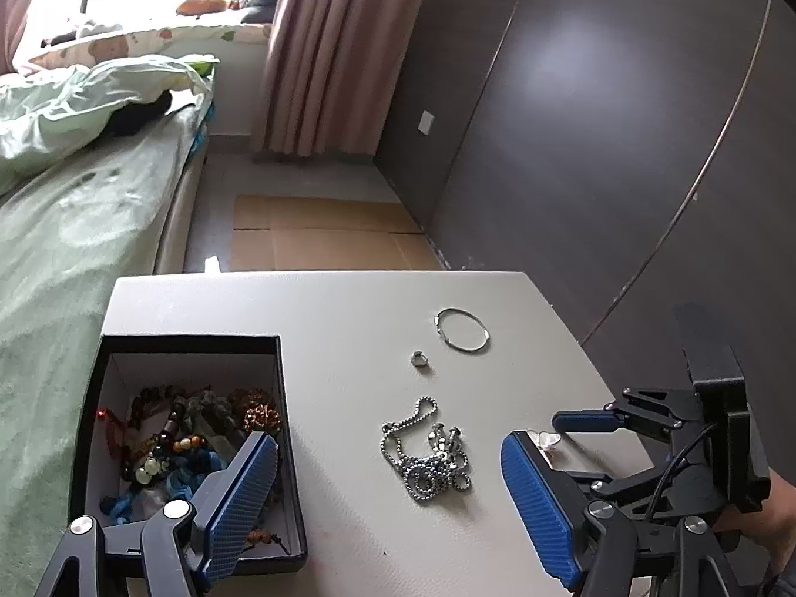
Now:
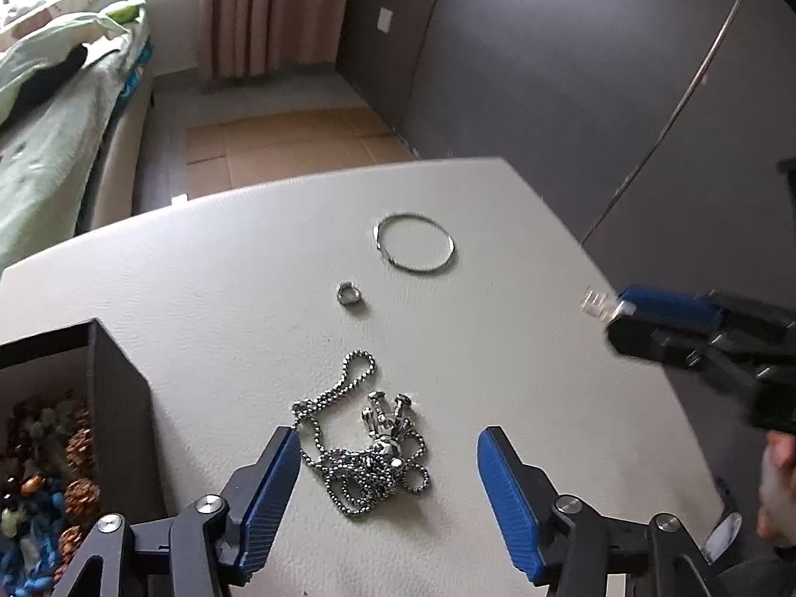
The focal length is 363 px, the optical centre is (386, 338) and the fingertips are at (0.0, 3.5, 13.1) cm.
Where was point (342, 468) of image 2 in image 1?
[416, 468]
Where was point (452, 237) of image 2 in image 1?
[487, 330]
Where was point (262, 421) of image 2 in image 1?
[359, 434]
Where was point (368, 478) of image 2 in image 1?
[433, 475]
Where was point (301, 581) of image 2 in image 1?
[382, 544]
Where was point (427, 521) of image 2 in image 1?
[469, 510]
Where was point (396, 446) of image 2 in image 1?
[452, 457]
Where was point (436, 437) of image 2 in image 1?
[474, 458]
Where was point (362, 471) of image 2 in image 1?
[430, 470]
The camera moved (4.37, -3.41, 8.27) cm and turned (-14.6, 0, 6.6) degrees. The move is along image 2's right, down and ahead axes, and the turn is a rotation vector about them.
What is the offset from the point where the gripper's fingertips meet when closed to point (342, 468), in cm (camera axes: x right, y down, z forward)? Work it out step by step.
Same point in image 1: (416, 468)
Lens distortion: small
With the camera's turn undone = (416, 468) rotated by (14.6, 0, -6.6) degrees = (423, 367)
Disparity in y = 367 − 468 = -101 px
Pixels from centre = 367 − 338 = 29 px
Depth = (focal length × move down − pixels from centre × move ahead) / disparity = (363 × (-3.41) − 29 × 8.27) / (-101) = (-1237.83 − 239.83) / (-101) = -1477.66 / (-101) = 14.6 cm
Right of the camera ≈ -1.9 cm
Down from the camera ≈ 5.5 cm
From the fingertips = (right, down, depth) − fingertips = (-1.9, 5.5, 14.6) − (0.0, 3.5, 13.1) = (-1.9, 2.0, 1.5) cm
Would the fingertips close on that exact spot? no
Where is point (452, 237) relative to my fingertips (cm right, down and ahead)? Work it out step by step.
Same point in image 1: (487, 330)
Lens distortion: too large to triangulate
Estimated depth ≈ 23.4 cm
Right of the camera ≈ 4.4 cm
Down from the camera ≈ -6.8 cm
From the fingertips = (right, down, depth) − fingertips = (4.4, -6.8, 23.4) − (0.0, 3.5, 13.1) = (4.4, -10.3, 10.3) cm
Would the fingertips close on that exact spot? no
